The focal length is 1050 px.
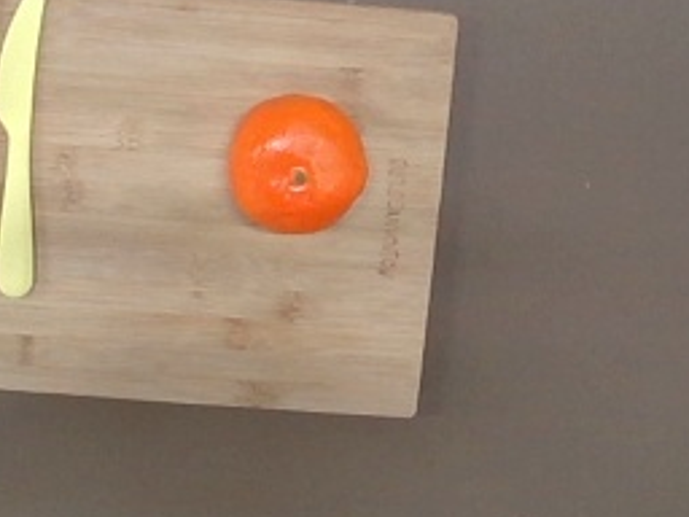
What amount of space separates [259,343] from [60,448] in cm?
14.0

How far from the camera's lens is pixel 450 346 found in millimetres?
640

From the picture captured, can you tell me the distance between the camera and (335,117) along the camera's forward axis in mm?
548

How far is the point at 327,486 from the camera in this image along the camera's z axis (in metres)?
0.66

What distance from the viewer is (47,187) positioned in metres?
0.58

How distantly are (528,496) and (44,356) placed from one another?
30.7 centimetres

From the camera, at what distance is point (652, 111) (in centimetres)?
61.6

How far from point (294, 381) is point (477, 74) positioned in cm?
20.8

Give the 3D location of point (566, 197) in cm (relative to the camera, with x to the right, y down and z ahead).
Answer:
(12.9, -3.7, 62.4)

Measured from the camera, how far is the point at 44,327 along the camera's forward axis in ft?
1.97

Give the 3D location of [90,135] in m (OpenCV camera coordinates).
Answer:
(-0.143, -0.069, 0.575)

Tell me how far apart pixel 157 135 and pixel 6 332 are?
0.478ft

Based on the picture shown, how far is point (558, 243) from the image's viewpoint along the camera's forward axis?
2.069 feet

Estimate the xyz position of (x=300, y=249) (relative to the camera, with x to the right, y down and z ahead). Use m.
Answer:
(-0.026, -0.006, 0.603)

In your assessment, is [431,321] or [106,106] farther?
[431,321]

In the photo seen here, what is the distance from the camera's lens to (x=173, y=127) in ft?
1.90

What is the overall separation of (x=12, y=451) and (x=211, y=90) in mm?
252

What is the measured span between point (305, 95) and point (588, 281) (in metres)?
0.20

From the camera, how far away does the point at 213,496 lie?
0.65 m

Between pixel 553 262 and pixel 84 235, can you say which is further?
pixel 553 262
